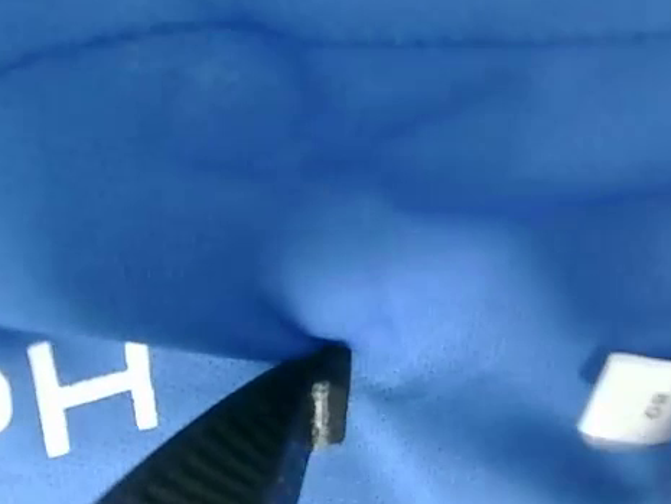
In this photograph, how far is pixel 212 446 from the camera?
0.328 ft

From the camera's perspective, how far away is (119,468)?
0.137m

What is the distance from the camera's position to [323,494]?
13.3 centimetres

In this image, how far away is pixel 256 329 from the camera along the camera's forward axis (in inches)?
4.92

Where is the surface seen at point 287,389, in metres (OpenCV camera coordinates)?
(-0.008, 0.024, 0.115)

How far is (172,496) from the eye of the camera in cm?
9.0

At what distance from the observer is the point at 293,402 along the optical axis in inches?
4.41

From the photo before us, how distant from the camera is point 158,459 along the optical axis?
0.096 meters

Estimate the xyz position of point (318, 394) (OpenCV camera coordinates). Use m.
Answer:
(-0.003, 0.026, 0.118)

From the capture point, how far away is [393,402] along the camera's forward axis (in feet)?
0.411

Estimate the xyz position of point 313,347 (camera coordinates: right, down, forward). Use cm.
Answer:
(-0.4, 1.8, 12.6)

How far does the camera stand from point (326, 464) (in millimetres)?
131
